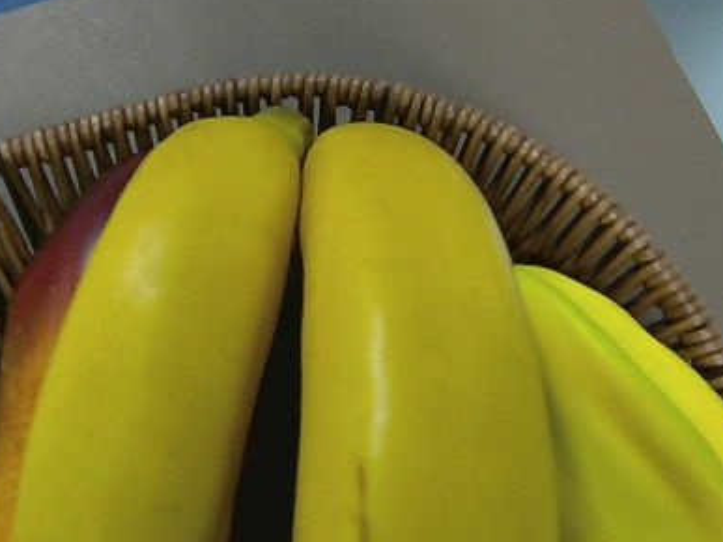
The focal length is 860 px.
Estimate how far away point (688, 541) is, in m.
0.143
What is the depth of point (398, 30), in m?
0.291
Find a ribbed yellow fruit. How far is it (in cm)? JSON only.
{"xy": [426, 496], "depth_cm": 12.2}
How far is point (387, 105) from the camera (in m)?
0.234
